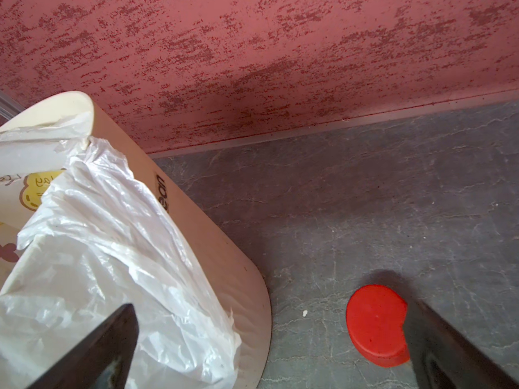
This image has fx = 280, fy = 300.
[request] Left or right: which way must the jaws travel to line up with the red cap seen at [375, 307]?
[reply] Right
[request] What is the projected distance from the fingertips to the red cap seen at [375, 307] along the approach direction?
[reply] 0.133m
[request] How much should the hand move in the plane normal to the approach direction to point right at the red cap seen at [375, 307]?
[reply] 0.110m right; 0.164m down
